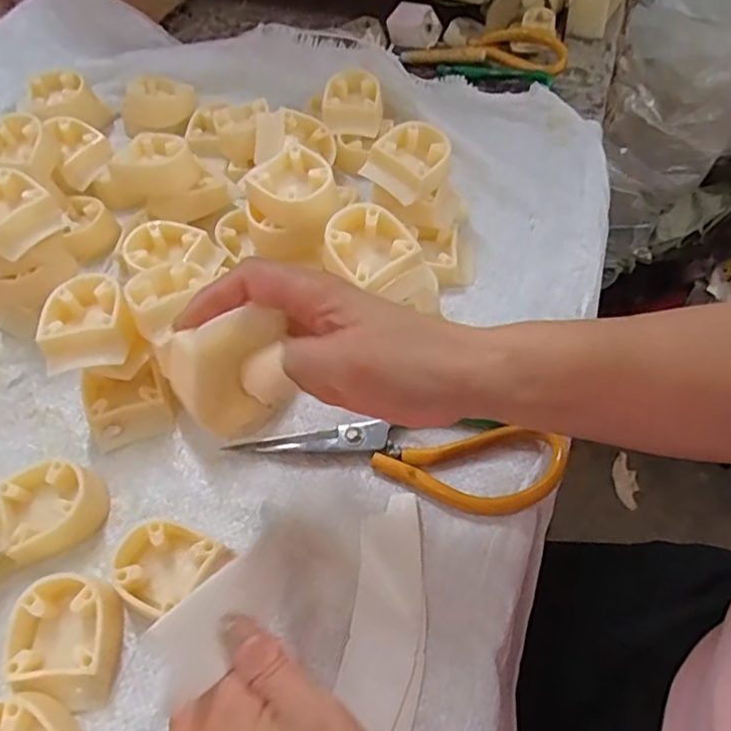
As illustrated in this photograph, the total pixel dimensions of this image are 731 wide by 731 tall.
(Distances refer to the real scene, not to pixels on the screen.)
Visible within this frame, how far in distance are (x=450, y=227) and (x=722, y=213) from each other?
86.3 centimetres

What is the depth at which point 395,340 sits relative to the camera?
0.816ft

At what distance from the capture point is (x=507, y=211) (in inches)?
18.90

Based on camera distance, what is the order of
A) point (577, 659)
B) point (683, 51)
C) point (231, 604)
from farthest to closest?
point (683, 51)
point (577, 659)
point (231, 604)

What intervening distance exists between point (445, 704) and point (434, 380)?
0.16 meters

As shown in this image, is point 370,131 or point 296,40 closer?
point 370,131

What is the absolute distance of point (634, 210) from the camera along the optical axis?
39.81 inches

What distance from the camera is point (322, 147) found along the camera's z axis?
503mm

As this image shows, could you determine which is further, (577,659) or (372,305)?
(577,659)

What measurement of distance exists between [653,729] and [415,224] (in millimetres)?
347

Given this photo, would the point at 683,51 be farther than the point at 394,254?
Yes

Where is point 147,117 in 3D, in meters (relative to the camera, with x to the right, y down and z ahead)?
(-0.186, -0.212, 0.553)

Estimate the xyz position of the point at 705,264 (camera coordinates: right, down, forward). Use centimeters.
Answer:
(66.0, -19.4, 119.1)

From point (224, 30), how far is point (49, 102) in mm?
220

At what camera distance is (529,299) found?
1.409 ft

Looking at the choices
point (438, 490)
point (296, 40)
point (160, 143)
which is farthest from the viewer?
point (296, 40)

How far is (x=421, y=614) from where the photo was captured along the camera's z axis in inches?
12.08

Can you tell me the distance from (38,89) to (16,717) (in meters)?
0.49

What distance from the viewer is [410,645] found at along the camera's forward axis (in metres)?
0.30

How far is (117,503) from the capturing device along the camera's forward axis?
359 millimetres

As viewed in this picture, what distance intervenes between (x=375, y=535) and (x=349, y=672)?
0.224 feet

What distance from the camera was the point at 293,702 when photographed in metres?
0.21

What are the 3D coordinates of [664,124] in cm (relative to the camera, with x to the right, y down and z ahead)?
(46.9, -37.7, 97.4)
